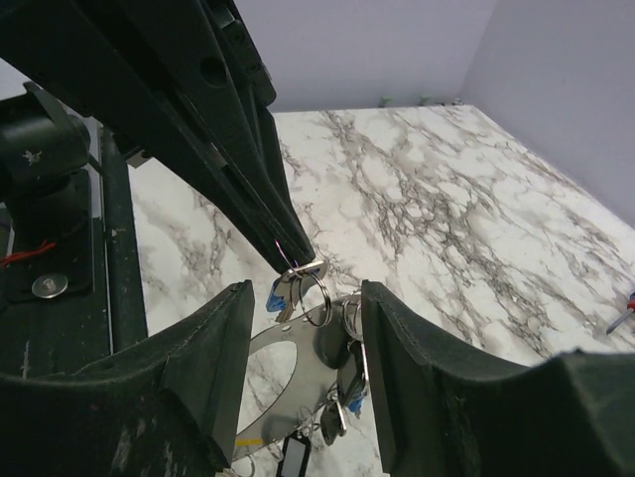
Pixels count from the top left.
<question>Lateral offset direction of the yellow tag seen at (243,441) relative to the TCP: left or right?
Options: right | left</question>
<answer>left</answer>
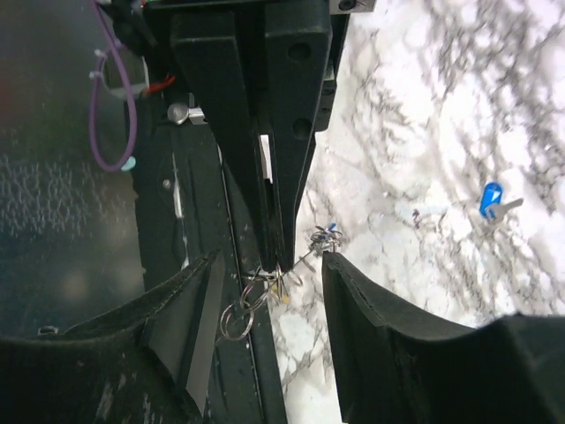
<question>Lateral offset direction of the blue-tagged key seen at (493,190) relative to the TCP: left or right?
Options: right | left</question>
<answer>right</answer>
